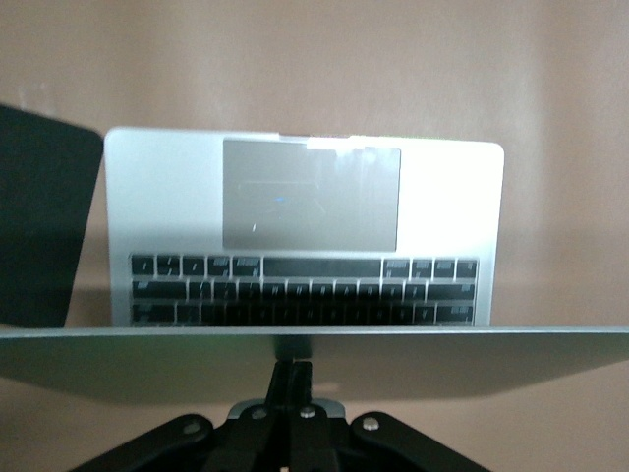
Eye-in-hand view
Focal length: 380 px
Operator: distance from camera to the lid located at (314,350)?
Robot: 159 mm
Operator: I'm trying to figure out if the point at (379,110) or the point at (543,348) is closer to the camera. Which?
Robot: the point at (543,348)
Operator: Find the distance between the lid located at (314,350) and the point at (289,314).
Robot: 145 mm
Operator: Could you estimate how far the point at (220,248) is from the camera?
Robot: 292 mm
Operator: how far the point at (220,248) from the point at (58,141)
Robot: 141 mm
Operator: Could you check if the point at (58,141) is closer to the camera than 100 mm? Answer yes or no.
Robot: no
